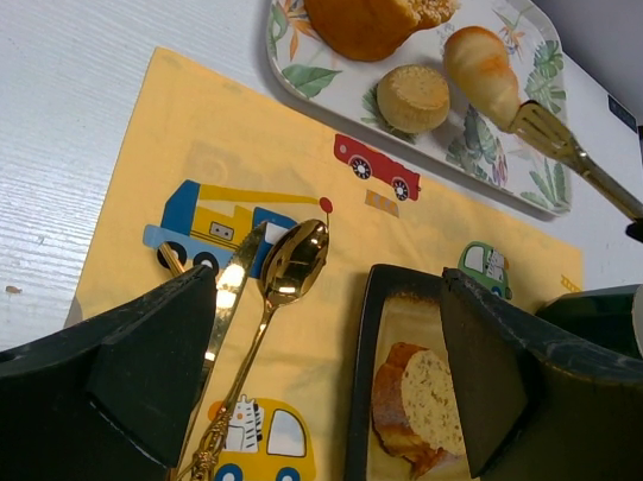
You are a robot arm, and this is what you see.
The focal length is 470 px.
- Which is closest to the pincers, the plate seen at (401, 307) or the dark green cup?
= plate
- you're the gripper. is the gold spoon less than 9.8 inches from your fingertips? Answer yes or no.
= yes
